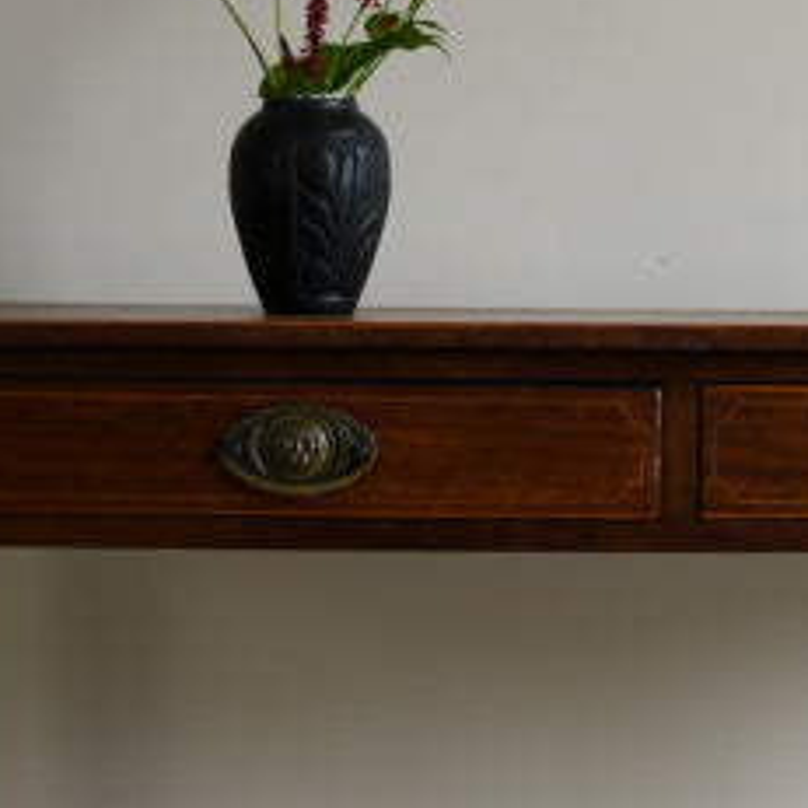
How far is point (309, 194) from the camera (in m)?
2.213
